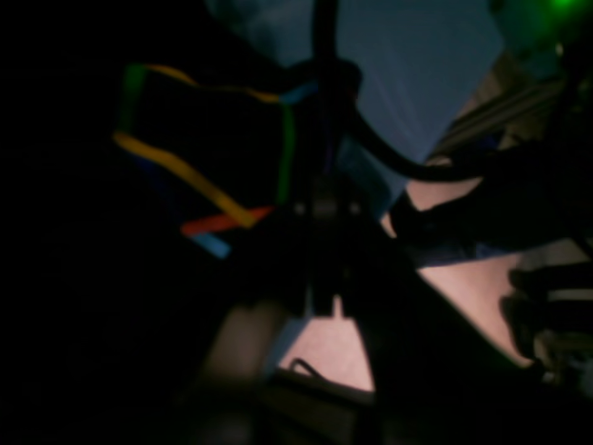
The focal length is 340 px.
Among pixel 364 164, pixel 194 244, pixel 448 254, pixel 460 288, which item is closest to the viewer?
pixel 194 244

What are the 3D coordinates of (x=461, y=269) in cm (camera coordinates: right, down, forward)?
(68.9, 19.9, 135.0)

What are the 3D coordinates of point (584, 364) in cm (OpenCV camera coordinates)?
(138.8, 68.6, 148.4)

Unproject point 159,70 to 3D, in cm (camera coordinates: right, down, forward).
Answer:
(-6.6, -7.4, 16.9)

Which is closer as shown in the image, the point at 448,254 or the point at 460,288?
the point at 448,254

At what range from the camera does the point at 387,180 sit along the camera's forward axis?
0.264 m

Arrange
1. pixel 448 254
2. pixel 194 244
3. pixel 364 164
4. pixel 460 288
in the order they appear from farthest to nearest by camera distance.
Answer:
1. pixel 460 288
2. pixel 448 254
3. pixel 364 164
4. pixel 194 244

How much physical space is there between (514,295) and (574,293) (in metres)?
0.238

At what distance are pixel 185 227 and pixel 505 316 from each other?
1644 millimetres

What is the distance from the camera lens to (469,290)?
135.0 cm

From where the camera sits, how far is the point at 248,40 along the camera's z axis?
221 mm

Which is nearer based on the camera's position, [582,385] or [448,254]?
[448,254]

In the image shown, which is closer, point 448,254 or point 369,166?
point 369,166

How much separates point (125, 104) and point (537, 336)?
177.6 cm

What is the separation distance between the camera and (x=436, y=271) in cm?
128.5

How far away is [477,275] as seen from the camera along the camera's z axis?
1.392m

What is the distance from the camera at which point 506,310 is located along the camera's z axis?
1.433 meters

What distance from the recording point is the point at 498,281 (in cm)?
144.6

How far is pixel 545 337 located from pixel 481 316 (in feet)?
1.178

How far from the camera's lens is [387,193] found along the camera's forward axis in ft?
0.871

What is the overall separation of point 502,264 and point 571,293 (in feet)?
1.001

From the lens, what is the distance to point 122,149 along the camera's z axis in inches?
6.75

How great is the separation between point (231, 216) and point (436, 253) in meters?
0.853
